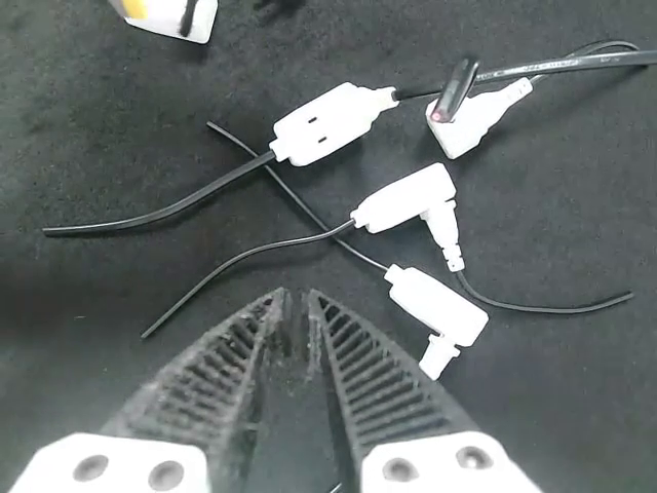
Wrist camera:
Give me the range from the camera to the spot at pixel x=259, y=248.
26.1 centimetres
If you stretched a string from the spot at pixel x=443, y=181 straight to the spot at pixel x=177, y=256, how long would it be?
15.3 centimetres
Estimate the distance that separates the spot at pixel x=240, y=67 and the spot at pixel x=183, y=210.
9.3 centimetres
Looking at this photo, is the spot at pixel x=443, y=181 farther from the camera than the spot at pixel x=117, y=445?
yes
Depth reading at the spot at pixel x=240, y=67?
28.1 centimetres
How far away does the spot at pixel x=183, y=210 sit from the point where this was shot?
26.3 centimetres
